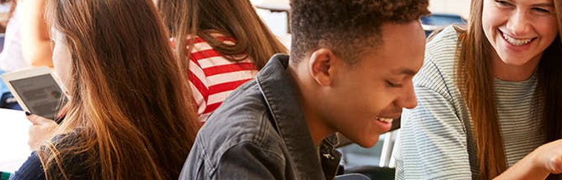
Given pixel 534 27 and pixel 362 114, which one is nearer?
pixel 362 114

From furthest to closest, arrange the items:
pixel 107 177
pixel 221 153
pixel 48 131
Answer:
pixel 48 131, pixel 107 177, pixel 221 153

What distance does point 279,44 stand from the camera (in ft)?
10.3

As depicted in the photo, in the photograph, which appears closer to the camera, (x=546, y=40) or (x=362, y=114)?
(x=362, y=114)

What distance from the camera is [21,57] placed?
4.17m

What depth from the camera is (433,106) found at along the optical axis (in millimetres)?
2124

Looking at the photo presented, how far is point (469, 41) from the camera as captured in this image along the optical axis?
86.7 inches

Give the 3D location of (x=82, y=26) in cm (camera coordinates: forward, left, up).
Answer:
(201, 33, 11)

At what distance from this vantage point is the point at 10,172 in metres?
2.55

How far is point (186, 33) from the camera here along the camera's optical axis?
9.53 ft

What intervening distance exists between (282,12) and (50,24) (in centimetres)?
477

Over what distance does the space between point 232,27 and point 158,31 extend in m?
0.90

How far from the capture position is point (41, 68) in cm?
301

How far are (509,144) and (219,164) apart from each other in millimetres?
943

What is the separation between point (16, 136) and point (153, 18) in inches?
45.4

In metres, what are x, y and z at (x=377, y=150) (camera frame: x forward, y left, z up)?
(6.09, -0.48, -0.30)

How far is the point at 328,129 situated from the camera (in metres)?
1.58

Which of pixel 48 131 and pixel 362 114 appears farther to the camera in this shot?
pixel 48 131

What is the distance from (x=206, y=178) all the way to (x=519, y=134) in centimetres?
95

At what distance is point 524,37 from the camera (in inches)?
83.5

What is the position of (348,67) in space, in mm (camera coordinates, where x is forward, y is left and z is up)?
(1517, -83, 28)

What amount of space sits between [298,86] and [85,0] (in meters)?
0.60

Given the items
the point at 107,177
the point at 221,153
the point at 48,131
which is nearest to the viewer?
the point at 221,153
